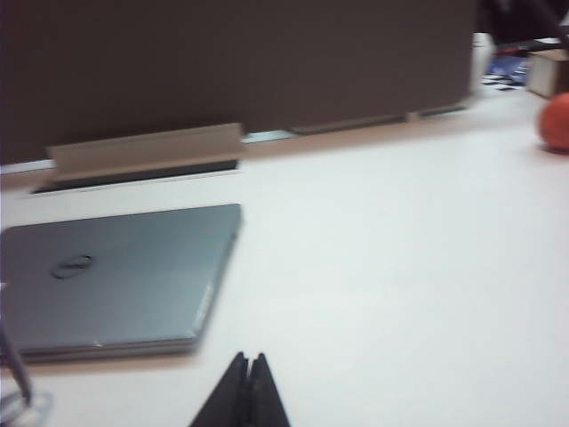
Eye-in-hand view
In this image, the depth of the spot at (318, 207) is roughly 0.510 meters.
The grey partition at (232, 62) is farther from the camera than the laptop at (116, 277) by 0.305 meters.
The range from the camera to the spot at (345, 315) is 0.333 meters.
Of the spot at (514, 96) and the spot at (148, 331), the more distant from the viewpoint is the spot at (514, 96).
